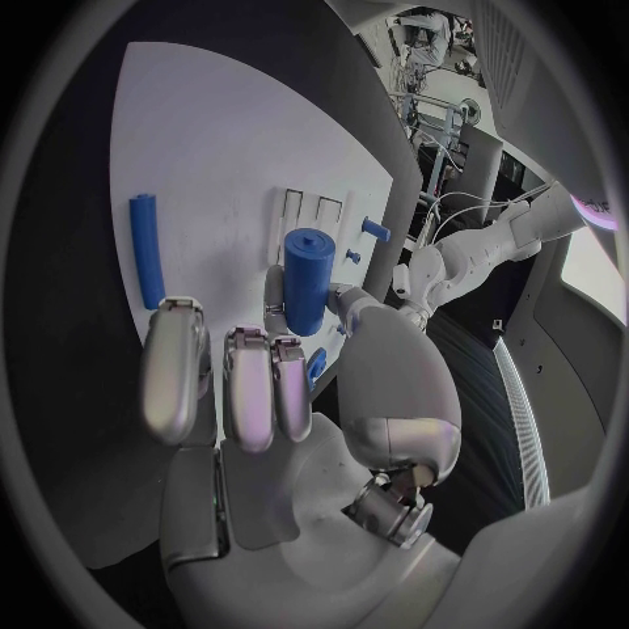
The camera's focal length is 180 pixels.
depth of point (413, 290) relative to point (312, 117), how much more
215 millimeters.
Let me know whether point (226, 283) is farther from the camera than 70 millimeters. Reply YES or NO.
YES.
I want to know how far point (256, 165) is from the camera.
107 millimeters.
